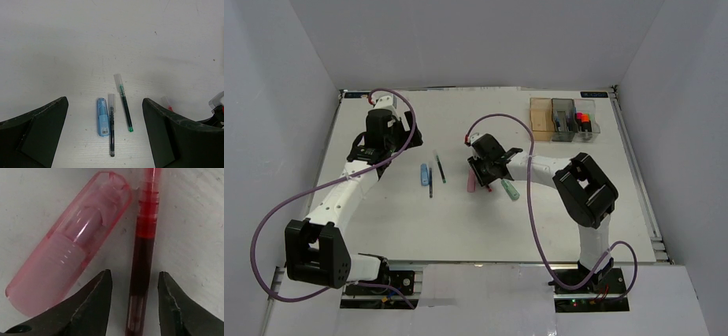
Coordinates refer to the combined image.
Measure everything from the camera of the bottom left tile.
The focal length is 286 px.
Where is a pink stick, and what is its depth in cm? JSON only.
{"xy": [70, 243], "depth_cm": 13.6}
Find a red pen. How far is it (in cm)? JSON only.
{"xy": [142, 250], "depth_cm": 13.9}
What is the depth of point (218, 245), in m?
0.143
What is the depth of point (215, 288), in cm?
15.1
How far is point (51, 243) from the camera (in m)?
0.135
